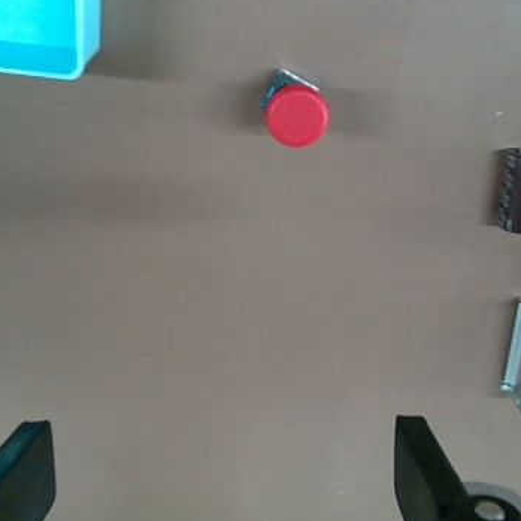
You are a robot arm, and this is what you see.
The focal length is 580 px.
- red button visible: yes
